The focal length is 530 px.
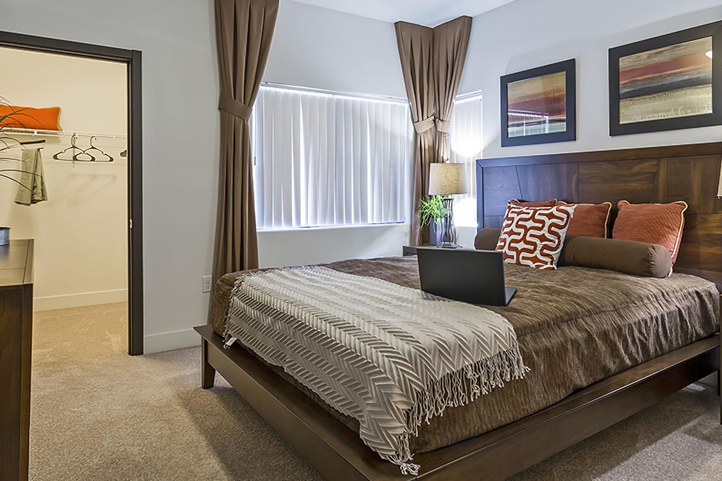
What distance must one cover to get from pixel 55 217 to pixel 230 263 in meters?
2.53

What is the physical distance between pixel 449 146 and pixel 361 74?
110cm

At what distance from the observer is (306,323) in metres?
2.10

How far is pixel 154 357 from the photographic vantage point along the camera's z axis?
159 inches

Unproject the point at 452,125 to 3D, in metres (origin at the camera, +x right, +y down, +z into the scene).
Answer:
(0.91, -1.14, 5.04)

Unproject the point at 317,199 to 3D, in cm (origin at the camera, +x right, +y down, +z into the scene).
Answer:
(-36, -38, 475)

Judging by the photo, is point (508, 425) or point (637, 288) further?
point (637, 288)

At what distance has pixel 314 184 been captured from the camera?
4736 millimetres

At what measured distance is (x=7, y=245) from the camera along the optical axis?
8.93 ft

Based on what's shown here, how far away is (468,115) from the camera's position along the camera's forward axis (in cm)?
484

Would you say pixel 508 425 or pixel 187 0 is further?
pixel 187 0

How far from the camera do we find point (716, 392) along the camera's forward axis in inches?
113

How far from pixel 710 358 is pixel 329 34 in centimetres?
383

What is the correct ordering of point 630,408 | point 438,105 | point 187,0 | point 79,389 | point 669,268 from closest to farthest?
point 630,408
point 669,268
point 79,389
point 187,0
point 438,105

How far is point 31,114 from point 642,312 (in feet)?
18.4

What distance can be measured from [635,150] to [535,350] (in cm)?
202

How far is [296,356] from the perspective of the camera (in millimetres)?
2183

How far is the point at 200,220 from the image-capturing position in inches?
167

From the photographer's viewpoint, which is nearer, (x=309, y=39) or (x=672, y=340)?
(x=672, y=340)

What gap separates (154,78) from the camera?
13.1 ft

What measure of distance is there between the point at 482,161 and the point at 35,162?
427cm

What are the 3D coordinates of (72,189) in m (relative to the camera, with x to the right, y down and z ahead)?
(-2.89, -0.55, 5.77)

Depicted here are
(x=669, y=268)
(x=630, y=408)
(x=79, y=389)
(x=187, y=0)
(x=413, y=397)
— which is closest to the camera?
(x=413, y=397)
